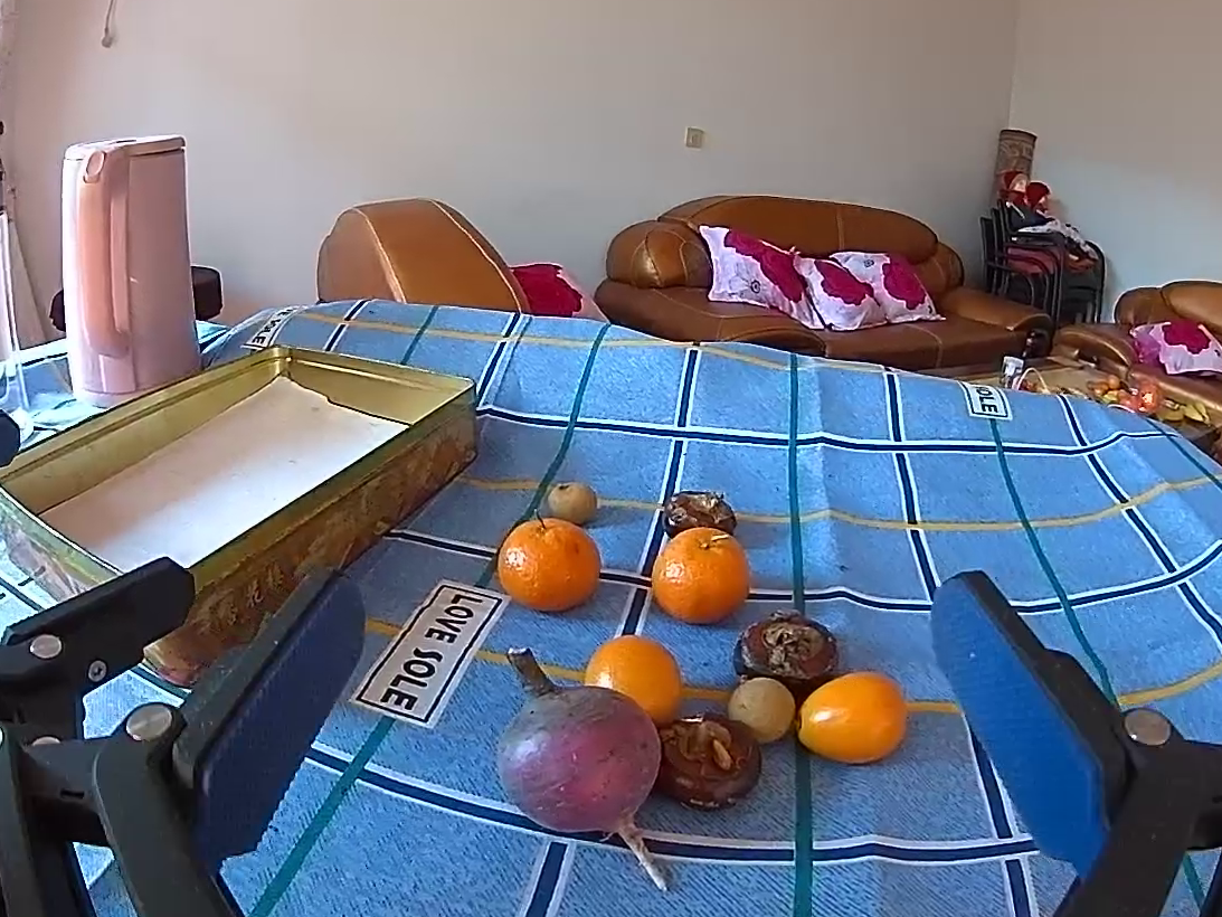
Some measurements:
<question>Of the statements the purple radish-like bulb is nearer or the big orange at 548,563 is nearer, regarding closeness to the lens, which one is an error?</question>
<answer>The big orange is nearer</answer>
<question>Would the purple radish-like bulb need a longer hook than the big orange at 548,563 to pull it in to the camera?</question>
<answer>No</answer>
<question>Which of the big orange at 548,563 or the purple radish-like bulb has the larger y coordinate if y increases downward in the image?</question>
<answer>The purple radish-like bulb</answer>
